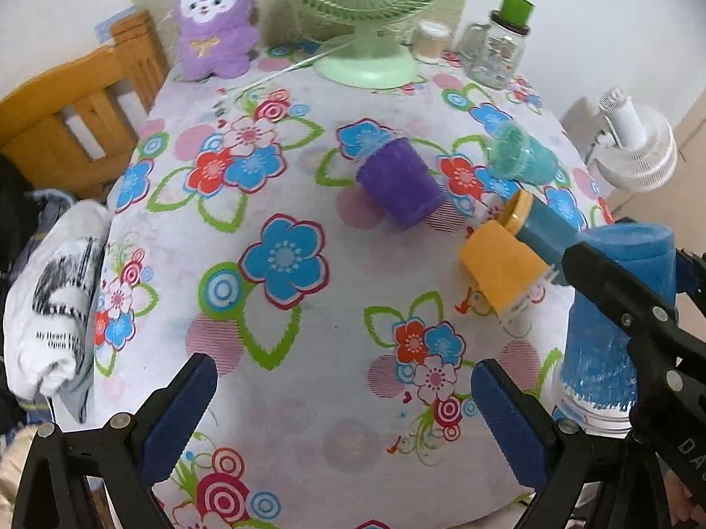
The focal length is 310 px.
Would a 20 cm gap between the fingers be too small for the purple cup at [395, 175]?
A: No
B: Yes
A: No
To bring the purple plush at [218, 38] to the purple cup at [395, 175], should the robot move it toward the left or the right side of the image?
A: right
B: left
A: right
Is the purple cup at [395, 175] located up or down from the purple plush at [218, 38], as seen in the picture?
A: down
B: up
A: down
